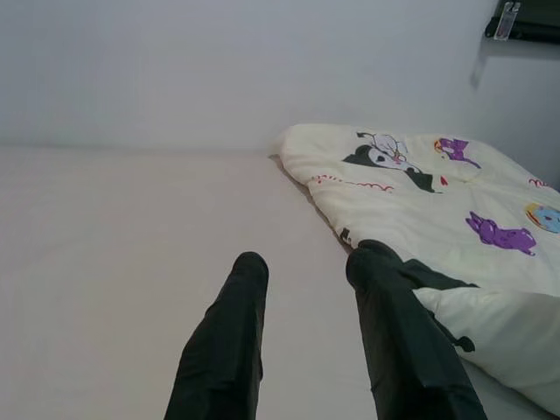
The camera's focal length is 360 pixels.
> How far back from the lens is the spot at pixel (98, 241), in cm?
51 centimeters.
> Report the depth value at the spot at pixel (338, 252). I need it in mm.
555 millimeters.
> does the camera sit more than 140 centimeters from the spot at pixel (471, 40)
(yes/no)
No.
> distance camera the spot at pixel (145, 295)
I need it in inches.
17 inches.
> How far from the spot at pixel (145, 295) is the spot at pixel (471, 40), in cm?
97 centimeters.
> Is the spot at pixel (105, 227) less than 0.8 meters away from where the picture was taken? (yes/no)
Yes.
